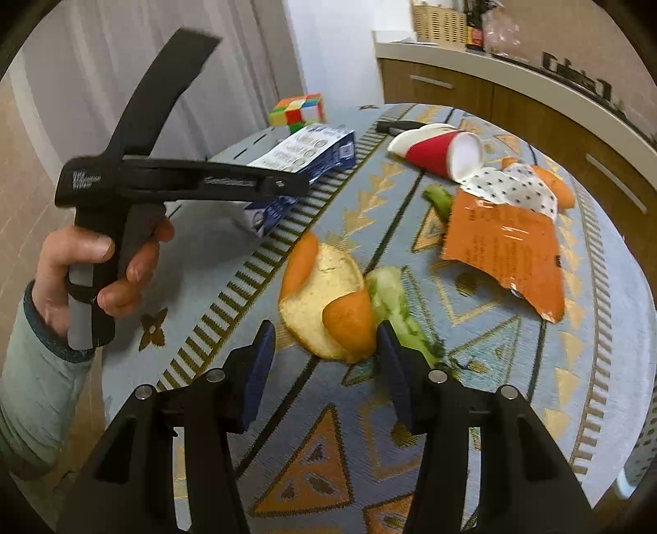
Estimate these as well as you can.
Which one is farther, camera-wise: pixel x=176, y=208 or the orange peel located at x=328, y=299?
Pixel x=176, y=208
depth of pixel x=381, y=276
Answer in centimeters. Roughly is fine.
Approx. 14 centimetres
Relative to the camera, is pixel x=366, y=321 farther off than pixel x=500, y=161? Reply YES or NO.
NO
